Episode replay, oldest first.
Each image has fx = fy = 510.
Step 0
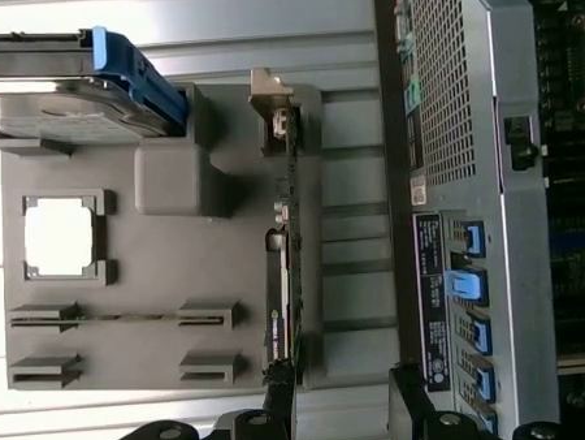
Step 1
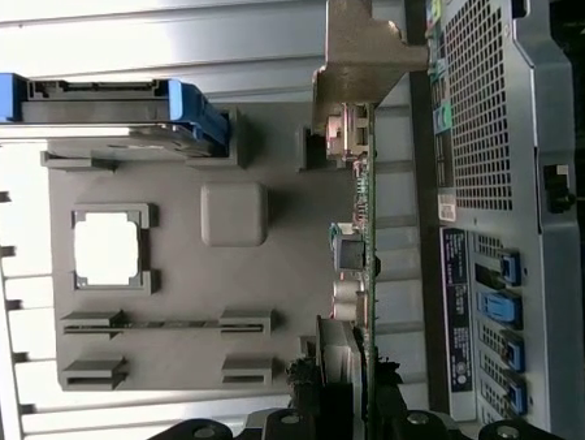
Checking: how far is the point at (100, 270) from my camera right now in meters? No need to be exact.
0.36

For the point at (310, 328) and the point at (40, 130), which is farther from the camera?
point at (310, 328)

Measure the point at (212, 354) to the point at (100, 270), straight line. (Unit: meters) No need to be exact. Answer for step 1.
0.10

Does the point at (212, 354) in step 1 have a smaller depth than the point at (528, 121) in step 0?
no

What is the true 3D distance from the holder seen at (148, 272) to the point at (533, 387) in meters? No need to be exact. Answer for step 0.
0.25

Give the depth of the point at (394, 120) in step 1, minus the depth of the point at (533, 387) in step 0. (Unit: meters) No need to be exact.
0.19

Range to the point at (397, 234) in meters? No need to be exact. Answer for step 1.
0.37

